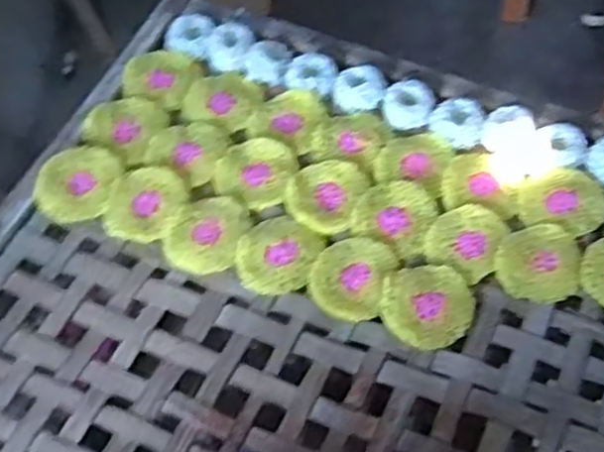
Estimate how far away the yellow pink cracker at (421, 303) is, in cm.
62.4
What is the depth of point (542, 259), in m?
0.637
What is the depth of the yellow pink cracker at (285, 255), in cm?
65.9
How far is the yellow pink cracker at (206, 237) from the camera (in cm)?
66.8
